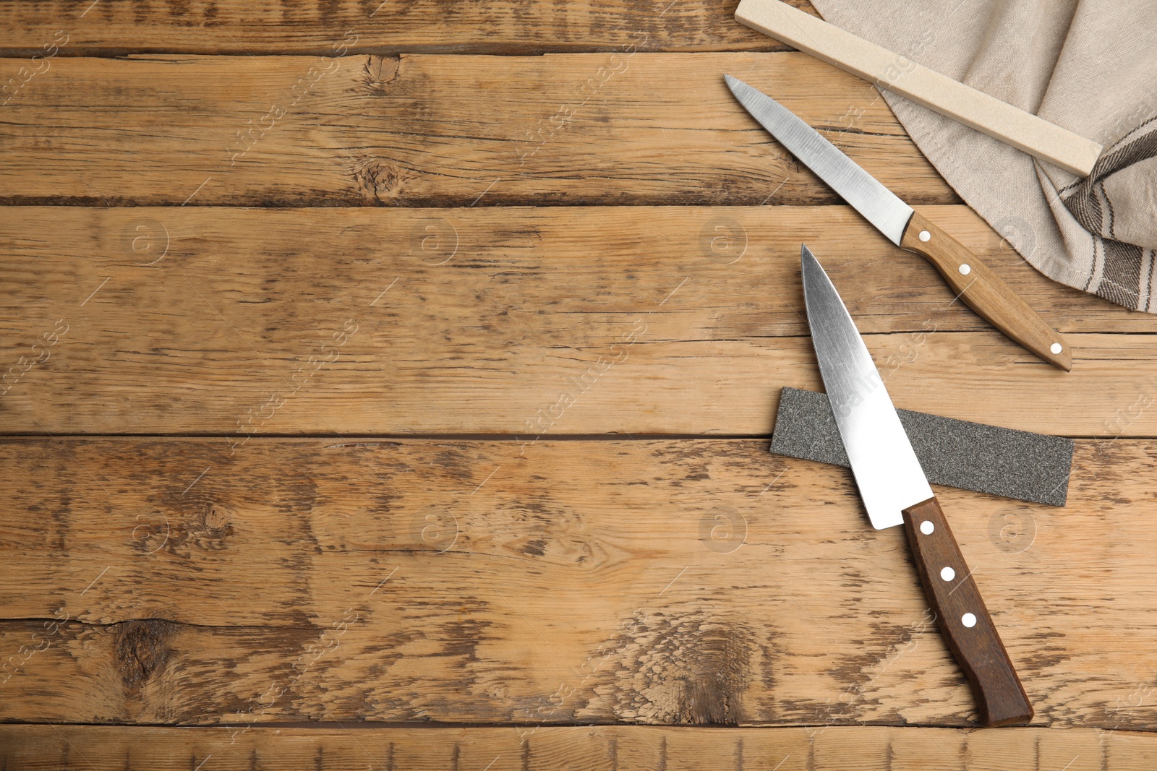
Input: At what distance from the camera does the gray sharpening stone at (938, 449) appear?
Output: about 44.4 centimeters
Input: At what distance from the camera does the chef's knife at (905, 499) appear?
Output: about 43.4 centimeters
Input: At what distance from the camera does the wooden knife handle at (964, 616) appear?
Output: about 42.7 centimeters
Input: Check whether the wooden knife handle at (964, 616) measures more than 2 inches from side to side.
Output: no
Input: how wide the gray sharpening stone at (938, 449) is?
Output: about 3.4 centimeters
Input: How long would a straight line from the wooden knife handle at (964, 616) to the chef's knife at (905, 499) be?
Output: about 6.5 centimeters
